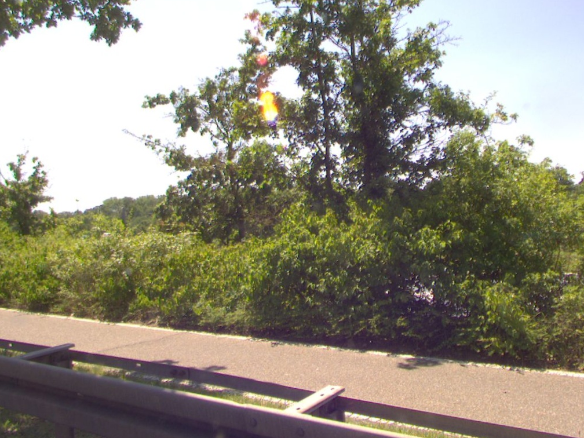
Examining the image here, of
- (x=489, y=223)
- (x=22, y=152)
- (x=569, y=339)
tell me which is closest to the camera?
(x=569, y=339)

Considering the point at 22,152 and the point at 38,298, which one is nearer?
the point at 38,298

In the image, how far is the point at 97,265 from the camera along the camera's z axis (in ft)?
32.6

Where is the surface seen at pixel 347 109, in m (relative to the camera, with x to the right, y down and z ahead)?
(0.91, -1.72, 9.36)

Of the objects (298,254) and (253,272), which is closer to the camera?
(298,254)

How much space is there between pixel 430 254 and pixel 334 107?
14.3 ft

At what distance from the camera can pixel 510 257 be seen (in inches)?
256

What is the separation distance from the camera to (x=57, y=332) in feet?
26.5

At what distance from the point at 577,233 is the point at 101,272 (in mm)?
7451

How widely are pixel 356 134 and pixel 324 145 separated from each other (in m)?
0.62

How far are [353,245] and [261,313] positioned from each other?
150 cm

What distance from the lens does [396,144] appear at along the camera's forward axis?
29.7ft

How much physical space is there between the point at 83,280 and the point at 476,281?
7075 millimetres

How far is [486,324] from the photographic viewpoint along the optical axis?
5.62m

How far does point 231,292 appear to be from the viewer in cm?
801

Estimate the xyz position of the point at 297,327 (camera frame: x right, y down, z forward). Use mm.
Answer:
(75, 1275, 6956)

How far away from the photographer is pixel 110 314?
8988 mm

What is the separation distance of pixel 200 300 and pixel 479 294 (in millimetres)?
4118

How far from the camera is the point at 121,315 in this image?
889 cm

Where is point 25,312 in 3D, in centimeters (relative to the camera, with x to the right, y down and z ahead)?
(-462, 156, 995)

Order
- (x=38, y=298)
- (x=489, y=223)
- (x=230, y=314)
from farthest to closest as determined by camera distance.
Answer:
1. (x=38, y=298)
2. (x=230, y=314)
3. (x=489, y=223)

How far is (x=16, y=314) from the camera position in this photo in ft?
32.0

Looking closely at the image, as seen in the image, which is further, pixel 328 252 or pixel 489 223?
pixel 328 252
